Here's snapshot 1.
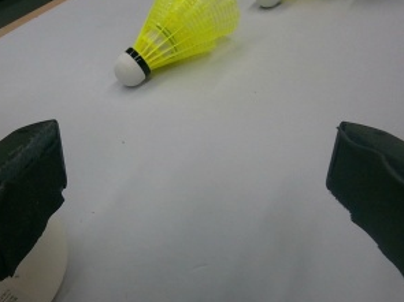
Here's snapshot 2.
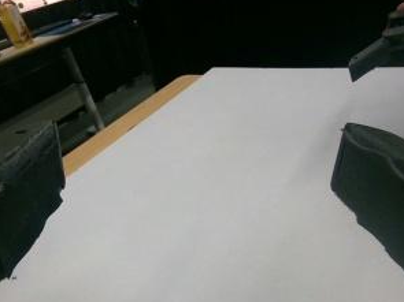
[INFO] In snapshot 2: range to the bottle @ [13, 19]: 112.2 cm
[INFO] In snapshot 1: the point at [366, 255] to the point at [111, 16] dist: 35.4 cm
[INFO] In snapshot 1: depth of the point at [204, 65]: 25.2 cm
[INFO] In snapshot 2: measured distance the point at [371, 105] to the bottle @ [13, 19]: 129.9 cm
